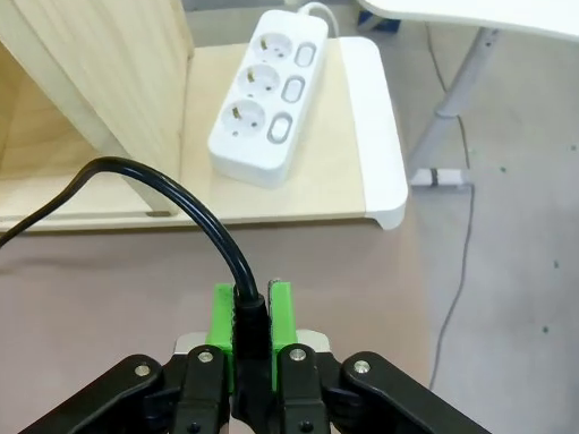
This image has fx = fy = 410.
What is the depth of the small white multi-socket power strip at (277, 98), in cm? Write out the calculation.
Actual size ≈ 7.4 cm
Edges: (231, 83), (308, 108)
Size in pixels = √((308 - 231)² + (108 - 83)²) = 81 px
Depth = focal length × actual size / size in pixels = 410 × 7.4 / 81 = 37.5 cm
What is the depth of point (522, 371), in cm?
103.6
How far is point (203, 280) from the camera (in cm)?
39.1
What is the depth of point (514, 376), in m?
1.035
